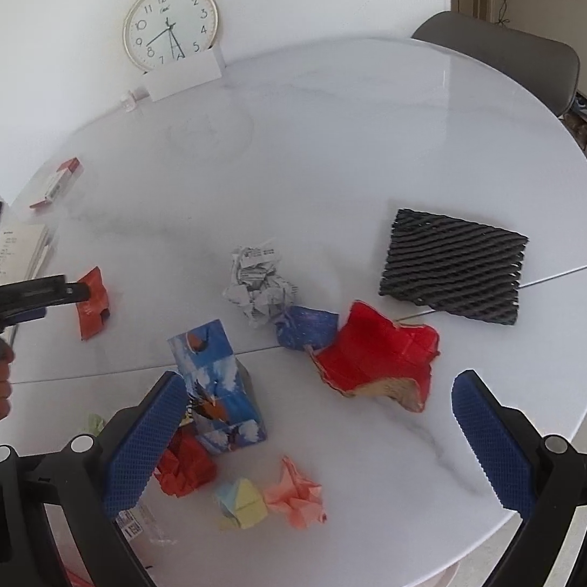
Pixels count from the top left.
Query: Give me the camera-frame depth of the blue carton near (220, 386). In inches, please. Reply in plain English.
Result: Along the camera's viewing axis, the blue carton near (220, 386) is 9.0in out.
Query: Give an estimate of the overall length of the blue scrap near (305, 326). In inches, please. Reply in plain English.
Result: Lengthwise, the blue scrap near (305, 326) comes in at around 2.0in.
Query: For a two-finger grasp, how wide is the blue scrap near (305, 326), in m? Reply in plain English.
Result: Width-wise, the blue scrap near (305, 326) comes in at 0.033m.
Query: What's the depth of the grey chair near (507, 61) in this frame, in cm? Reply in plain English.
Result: The camera sees the grey chair near (507, 61) at a depth of 54.7cm.
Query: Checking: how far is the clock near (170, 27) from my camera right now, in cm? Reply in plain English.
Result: Looking through the camera, the clock near (170, 27) is about 56.5cm away.
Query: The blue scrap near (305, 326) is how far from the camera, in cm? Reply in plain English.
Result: Seen from the camera, the blue scrap near (305, 326) lies at a depth of 24.5cm.
